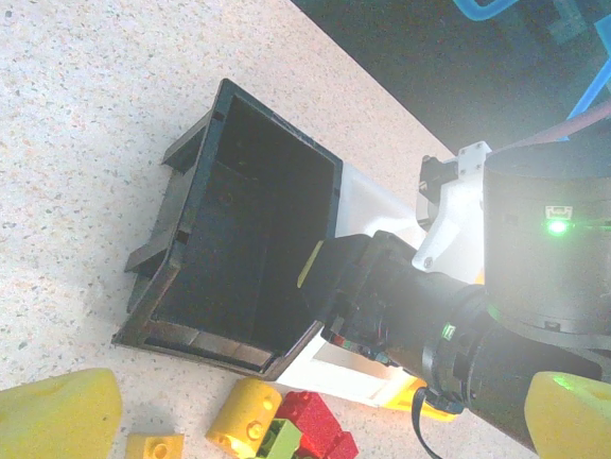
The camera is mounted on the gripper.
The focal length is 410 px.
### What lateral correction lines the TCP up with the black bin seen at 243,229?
6.8 cm left

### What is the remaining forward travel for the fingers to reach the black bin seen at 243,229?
25.0 cm

